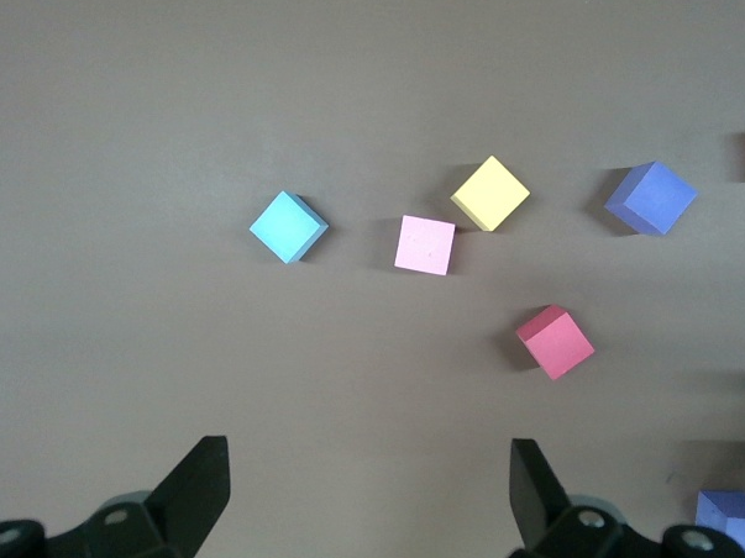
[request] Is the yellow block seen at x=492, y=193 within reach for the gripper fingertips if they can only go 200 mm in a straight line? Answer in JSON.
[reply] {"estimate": false}
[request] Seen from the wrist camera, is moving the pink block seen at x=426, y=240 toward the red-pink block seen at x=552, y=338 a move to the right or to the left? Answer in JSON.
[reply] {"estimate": "right"}
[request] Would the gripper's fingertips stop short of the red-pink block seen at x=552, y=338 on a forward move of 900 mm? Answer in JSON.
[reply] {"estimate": false}
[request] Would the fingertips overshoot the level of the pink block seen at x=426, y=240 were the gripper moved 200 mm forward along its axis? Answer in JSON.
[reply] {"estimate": false}
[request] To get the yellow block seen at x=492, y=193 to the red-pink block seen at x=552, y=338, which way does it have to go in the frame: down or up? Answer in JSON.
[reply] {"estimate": "down"}
